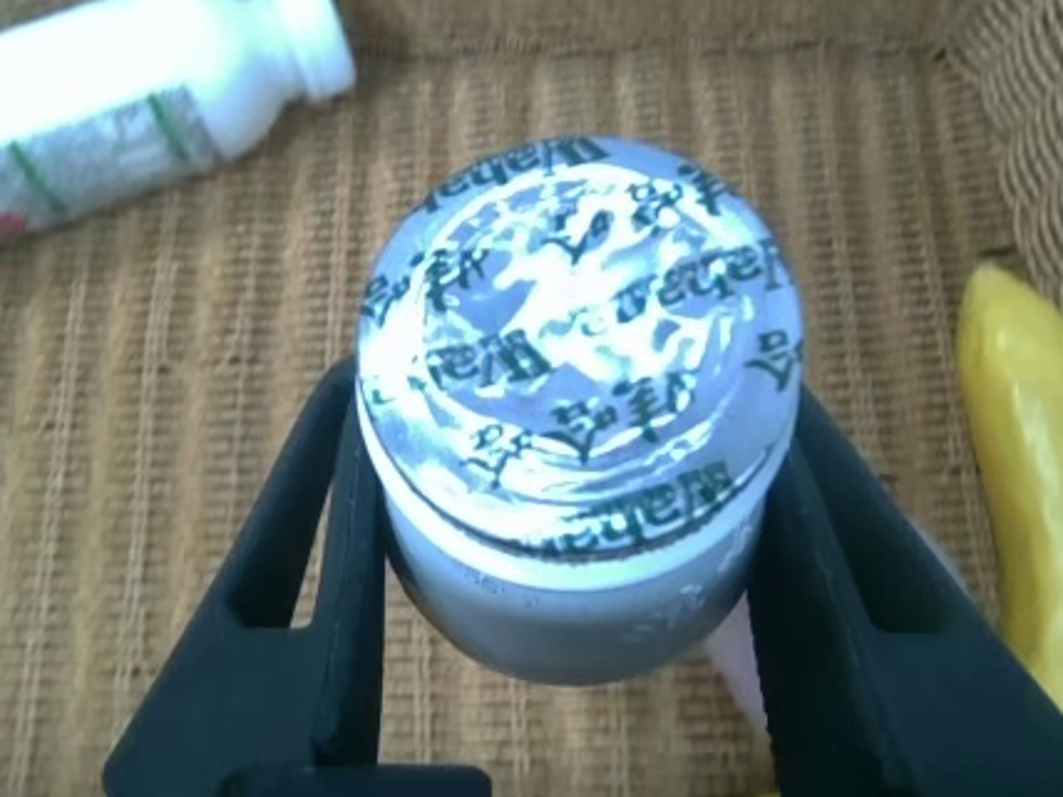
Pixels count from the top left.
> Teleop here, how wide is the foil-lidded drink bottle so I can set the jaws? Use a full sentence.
The foil-lidded drink bottle is approximately 4.5 cm in width.
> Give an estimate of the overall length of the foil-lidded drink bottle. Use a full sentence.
Lengthwise, the foil-lidded drink bottle comes in at around 6.4 cm.
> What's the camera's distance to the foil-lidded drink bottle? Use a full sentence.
The distance between the lens and the foil-lidded drink bottle is 8.2 cm.
